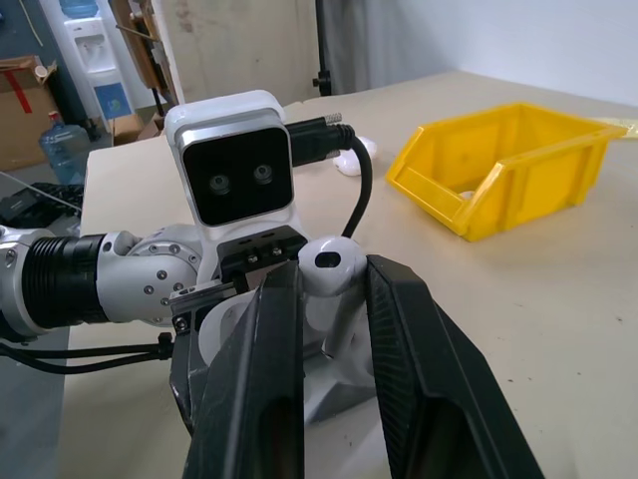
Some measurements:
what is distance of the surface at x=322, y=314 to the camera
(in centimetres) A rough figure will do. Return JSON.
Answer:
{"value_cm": 11}
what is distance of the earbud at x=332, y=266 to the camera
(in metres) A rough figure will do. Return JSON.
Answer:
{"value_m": 0.09}
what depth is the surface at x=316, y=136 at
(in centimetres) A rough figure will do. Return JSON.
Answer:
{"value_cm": 17}
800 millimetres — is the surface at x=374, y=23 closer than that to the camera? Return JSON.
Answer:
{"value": false}
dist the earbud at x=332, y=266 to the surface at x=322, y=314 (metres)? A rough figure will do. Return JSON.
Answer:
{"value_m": 0.02}
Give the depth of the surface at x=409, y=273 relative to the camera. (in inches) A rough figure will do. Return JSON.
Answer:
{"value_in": 3}
